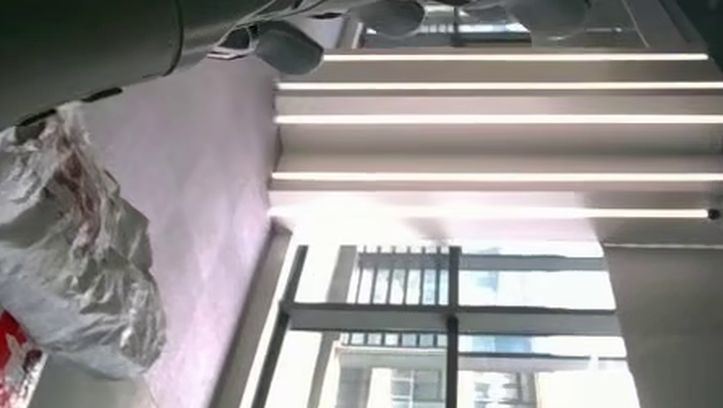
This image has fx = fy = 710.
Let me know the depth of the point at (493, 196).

Measured from the camera, the point at (493, 196) is 375.1 centimeters away.

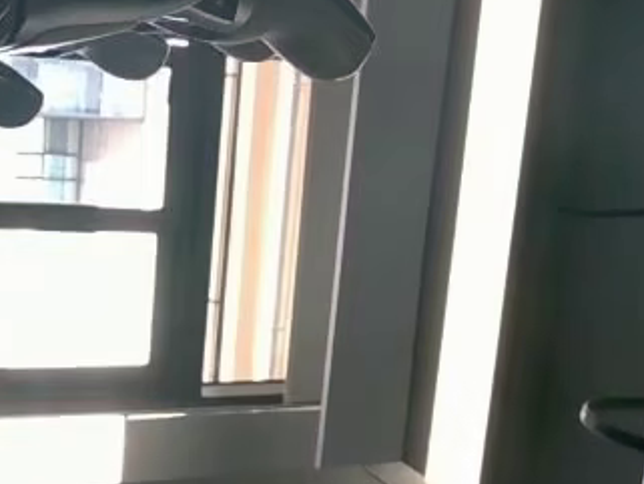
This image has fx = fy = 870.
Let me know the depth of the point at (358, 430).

Measured from the camera, the point at (358, 430) is 302.0 centimeters away.

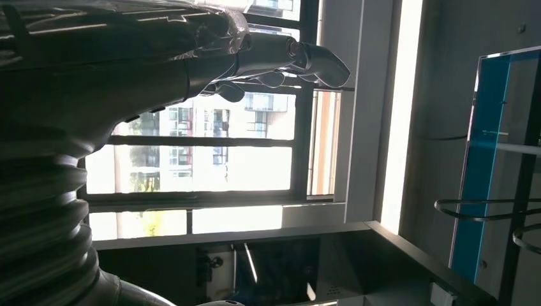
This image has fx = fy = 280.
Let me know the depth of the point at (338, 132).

Measured from the camera, the point at (338, 132) is 299.4 centimeters away.

